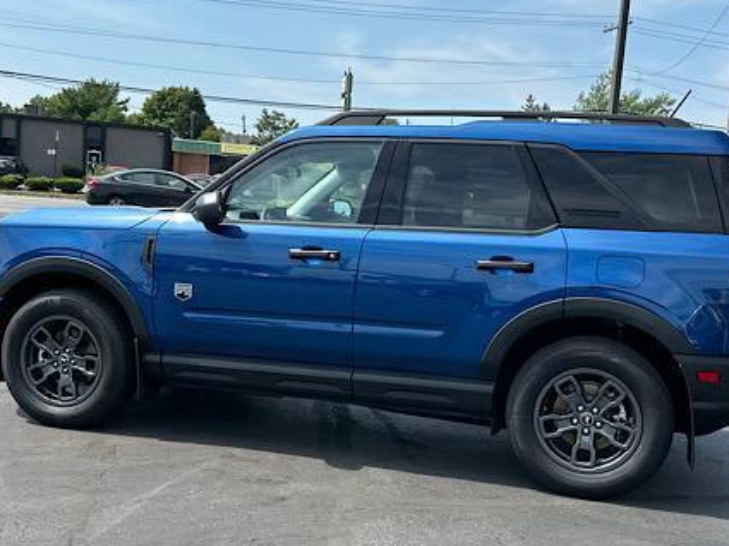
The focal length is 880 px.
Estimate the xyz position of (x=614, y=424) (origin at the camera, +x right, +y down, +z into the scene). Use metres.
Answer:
(1.35, 0.82, 4.69)

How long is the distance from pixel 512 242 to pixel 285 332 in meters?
1.40

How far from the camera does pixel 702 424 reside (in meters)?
4.66

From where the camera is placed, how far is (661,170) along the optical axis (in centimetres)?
467

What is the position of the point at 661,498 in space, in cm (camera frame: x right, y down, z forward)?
(166, 127, 486)

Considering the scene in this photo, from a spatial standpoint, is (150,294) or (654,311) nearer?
(654,311)

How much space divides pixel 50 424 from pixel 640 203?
388 centimetres

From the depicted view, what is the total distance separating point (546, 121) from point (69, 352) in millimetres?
3313

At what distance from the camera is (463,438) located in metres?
5.87

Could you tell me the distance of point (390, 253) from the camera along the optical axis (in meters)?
4.88

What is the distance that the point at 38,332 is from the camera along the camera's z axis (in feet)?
18.7

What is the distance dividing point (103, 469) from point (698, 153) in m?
3.68

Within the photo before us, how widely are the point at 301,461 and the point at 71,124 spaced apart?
62.6m

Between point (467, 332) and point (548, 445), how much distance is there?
30.1 inches

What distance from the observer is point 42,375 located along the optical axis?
5722mm

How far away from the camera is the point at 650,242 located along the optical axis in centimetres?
457

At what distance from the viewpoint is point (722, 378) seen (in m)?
4.47

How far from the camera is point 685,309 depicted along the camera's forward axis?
4.48 m

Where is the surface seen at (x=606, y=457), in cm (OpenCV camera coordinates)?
(132, 101, 474)
